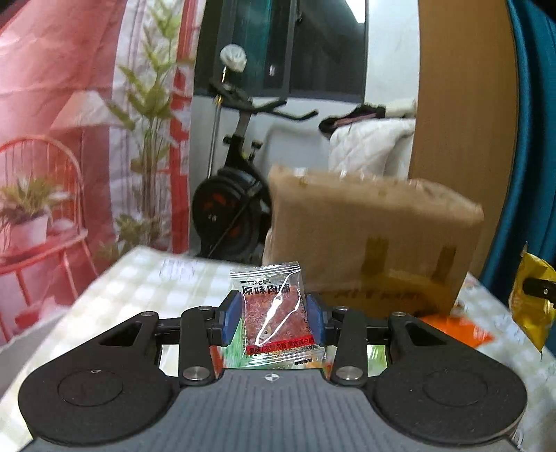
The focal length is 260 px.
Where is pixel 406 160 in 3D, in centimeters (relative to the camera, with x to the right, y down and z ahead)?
(45.2, -24.7, 76.9)

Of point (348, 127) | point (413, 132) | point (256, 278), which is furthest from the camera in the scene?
point (348, 127)

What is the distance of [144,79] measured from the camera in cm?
72.6

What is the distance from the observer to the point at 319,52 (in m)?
1.226

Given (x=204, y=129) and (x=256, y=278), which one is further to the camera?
(x=204, y=129)

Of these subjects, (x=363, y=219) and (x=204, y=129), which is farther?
(x=204, y=129)

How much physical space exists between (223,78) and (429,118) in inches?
54.17

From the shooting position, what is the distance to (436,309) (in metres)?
0.312

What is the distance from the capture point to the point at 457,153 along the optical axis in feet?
1.735

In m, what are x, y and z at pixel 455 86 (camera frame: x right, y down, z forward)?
(0.480, -0.386, 0.470)

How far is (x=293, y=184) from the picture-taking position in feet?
0.870

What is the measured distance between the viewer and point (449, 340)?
6.6 centimetres

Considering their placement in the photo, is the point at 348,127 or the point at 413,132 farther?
the point at 348,127

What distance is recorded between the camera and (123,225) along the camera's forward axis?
850mm

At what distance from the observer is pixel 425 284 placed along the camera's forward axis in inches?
11.63

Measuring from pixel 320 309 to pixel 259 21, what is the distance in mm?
1968

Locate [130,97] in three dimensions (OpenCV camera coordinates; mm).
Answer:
(-495, -473, 707)

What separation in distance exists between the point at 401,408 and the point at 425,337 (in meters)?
0.041

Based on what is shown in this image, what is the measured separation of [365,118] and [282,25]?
1058mm

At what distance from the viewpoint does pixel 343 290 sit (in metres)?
0.303

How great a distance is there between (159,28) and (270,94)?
0.900 metres

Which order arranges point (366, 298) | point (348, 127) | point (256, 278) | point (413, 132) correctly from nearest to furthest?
point (256, 278) → point (366, 298) → point (413, 132) → point (348, 127)

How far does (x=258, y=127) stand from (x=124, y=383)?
1.543 metres
